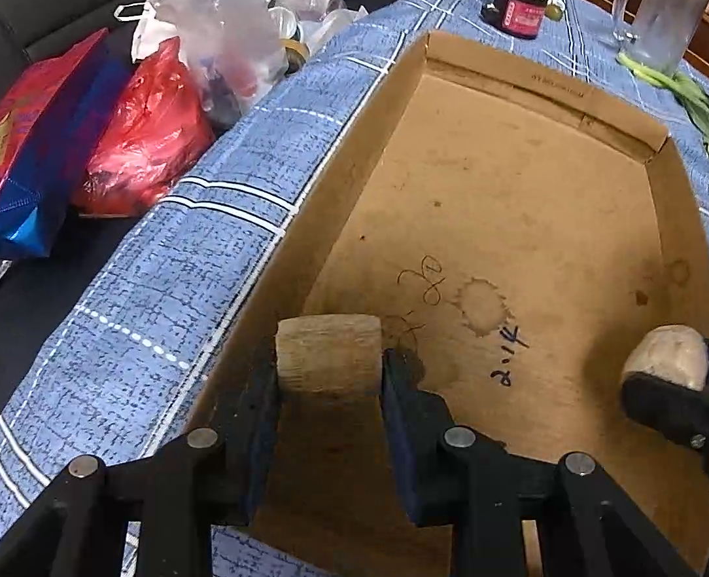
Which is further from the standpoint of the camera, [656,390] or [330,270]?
[330,270]

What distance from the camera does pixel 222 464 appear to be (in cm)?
7.5

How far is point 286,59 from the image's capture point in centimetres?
66.6

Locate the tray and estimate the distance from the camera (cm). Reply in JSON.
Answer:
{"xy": [562, 155], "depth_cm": 23.3}

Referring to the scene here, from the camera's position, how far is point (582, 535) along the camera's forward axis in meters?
0.052

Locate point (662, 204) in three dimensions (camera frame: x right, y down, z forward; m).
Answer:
(0.216, -0.052, 0.215)

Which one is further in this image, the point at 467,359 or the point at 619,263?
the point at 619,263

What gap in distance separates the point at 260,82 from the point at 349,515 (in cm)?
67.5

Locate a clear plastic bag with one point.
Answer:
(222, 11)

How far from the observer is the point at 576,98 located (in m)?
0.233

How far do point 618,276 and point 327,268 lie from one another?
158 mm

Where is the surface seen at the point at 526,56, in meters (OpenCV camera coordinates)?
(0.161, -0.206, 0.297)

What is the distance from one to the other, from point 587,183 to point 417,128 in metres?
0.117

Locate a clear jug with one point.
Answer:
(660, 4)

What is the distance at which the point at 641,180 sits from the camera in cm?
23.5

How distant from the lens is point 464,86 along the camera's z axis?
10.31 inches

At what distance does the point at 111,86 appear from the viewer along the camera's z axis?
46.2 cm

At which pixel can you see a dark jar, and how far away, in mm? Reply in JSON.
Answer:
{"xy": [521, 1], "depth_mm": 298}

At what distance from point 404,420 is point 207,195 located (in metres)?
0.145

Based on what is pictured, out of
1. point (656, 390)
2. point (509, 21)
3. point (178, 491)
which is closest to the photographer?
point (178, 491)

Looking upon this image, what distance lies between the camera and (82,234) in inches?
20.50
